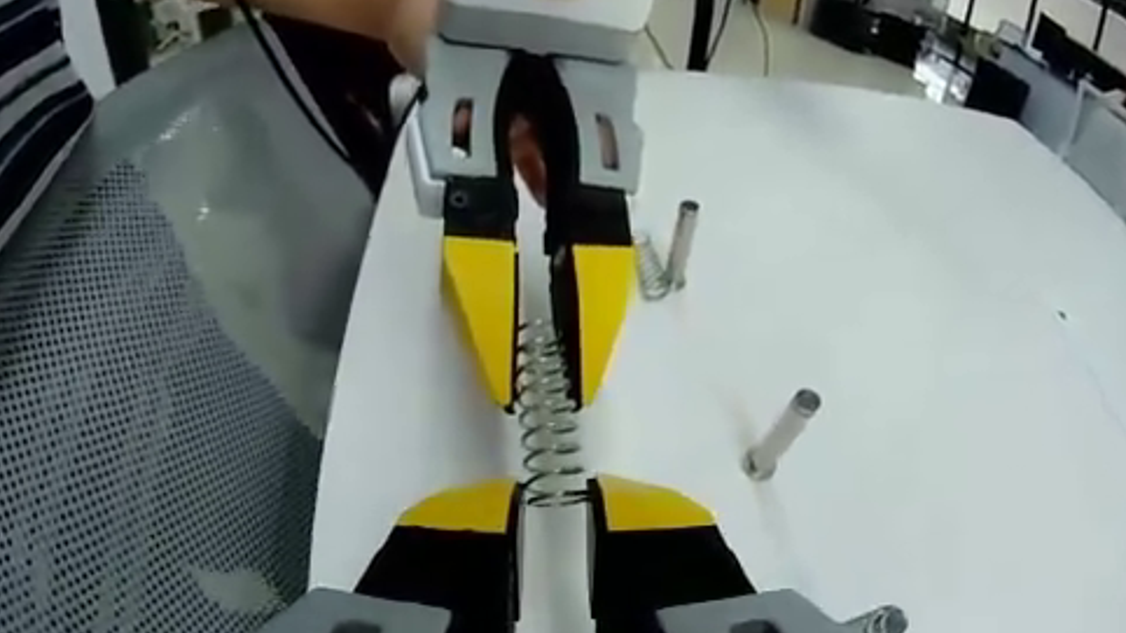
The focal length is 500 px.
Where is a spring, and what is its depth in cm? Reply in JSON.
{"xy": [547, 412], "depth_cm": 13.3}
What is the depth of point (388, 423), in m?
0.225
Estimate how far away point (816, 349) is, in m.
0.258
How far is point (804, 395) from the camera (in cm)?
16.8
